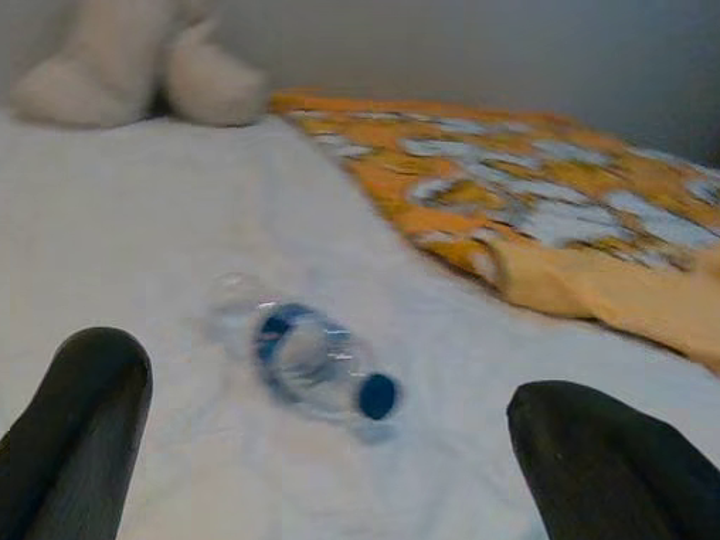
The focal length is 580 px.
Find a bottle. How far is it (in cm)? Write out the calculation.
Position in the image: (308, 357)
Edge pixels: (279, 396), (322, 314)
Apparent size = sqrt((322 - 279)**2 + (396 - 314)**2) = 93 px
Actual size ~ 6.5 cm
Depth = focal length * actual size / apparent size = 580 * 6.5 / 93 = 40.5 cm
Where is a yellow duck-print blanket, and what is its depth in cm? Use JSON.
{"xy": [586, 226], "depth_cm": 77.3}
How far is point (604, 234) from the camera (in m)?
0.747
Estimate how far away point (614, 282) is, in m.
0.580
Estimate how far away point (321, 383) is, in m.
0.409
